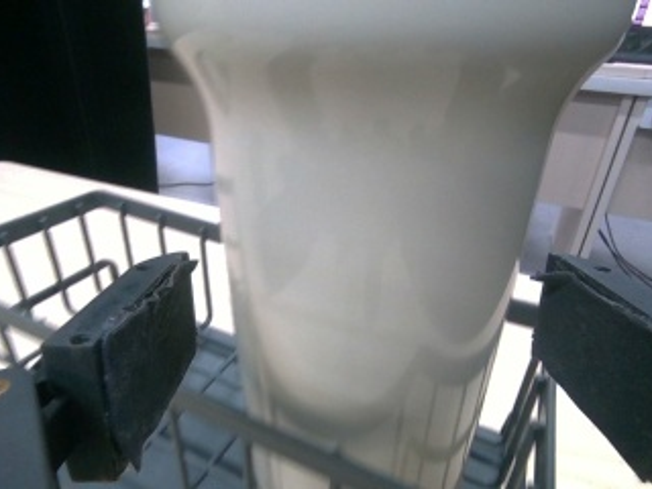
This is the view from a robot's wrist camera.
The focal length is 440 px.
depth reading for point [306, 463]:
11 centimetres
dist point [306, 463] to point [308, 66]:
9 centimetres
which farther point [88, 239] vs point [404, 76]:
point [88, 239]
point [600, 410] distance from point [88, 239]:
24 centimetres
point [308, 66] depth:
7 centimetres
camera range to point [500, 123]:
8 centimetres
point [600, 410] observed depth:
8 centimetres
camera range to point [437, 202]:
8 centimetres
